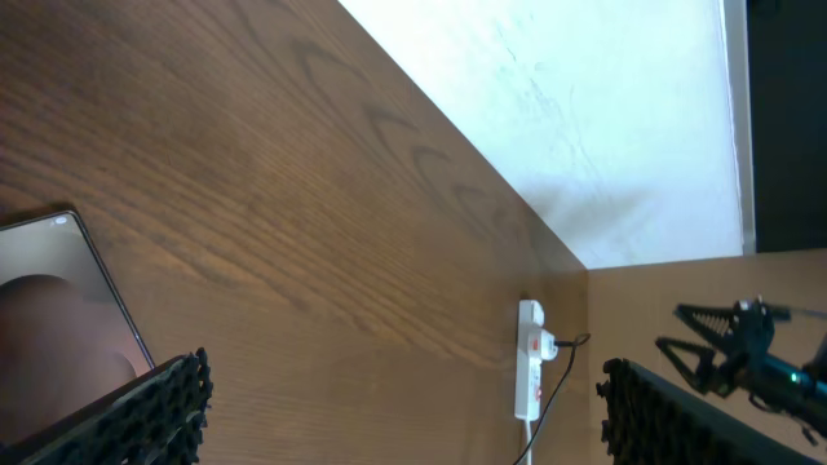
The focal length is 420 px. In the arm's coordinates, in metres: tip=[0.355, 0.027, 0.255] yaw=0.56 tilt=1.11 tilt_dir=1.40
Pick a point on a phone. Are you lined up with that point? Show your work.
Phone: pixel (73, 349)
Where the gripper would land if it went straight down: (58, 360)
Offset right in the image: about 0.005 m
Offset up in the image: about 0.006 m
Image right, in the arm's axes = (cos(yaw), sin(yaw)) = (cos(0.56), sin(0.56)) = (0.847, 0.531)
Image up, in the arm's axes = (-sin(yaw), cos(yaw)) = (-0.531, 0.847)
Move = offset right * image right + offset up * image up = 0.005 * (0.847, 0.531) + 0.006 * (-0.531, 0.847) = (0.001, 0.008) m
New position = tip + move = (0.355, 0.027) + (0.001, 0.008) = (0.356, 0.035) m
Distance to move = sqrt(0.001^2 + 0.008^2) = 0.008 m
Lined up (within 0.02 m)? 0.008 < 0.02, so yes
